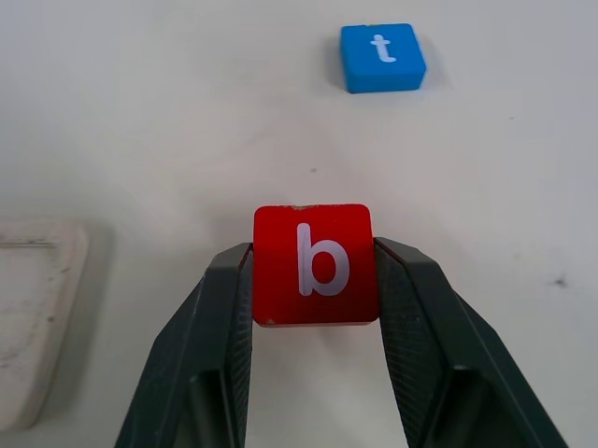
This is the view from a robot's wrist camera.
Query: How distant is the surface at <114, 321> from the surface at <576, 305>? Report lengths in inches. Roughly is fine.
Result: 6
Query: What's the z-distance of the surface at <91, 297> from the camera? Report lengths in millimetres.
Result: 117
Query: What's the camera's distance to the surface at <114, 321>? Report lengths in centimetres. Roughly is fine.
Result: 11
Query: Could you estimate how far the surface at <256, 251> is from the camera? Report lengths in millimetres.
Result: 99
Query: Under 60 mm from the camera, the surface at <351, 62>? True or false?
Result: False
